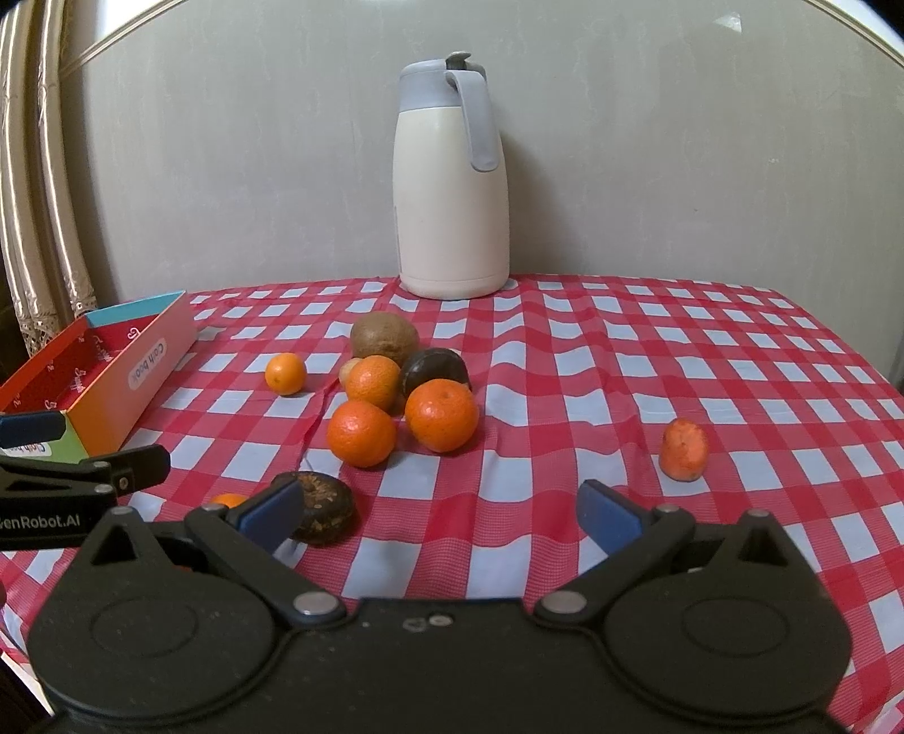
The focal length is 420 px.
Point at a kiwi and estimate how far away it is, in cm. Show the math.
Position in the image: (381, 332)
Edges: (350, 330), (418, 344)
Size in the image = sqrt((418 - 350)^2 + (344 - 330)^2) = 69 px
Physical size: about 5.3 cm
Depth = focal length * physical size / size in the image = 420 * 5.3 / 69 = 32.3 cm
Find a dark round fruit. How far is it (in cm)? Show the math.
Position in the image: (438, 363)
Edges: (401, 375), (465, 365)
Size in the image = sqrt((465 - 401)^2 + (375 - 365)^2) = 65 px
Physical size: about 4.1 cm
Depth = focal length * physical size / size in the image = 420 * 4.1 / 65 = 26.5 cm
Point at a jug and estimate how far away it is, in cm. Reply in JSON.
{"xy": [450, 187], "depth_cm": 37.8}
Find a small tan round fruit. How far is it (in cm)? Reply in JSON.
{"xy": [346, 368], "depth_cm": 28.9}
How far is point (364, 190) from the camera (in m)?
0.52
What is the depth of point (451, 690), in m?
0.04
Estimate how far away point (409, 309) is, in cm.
42.5
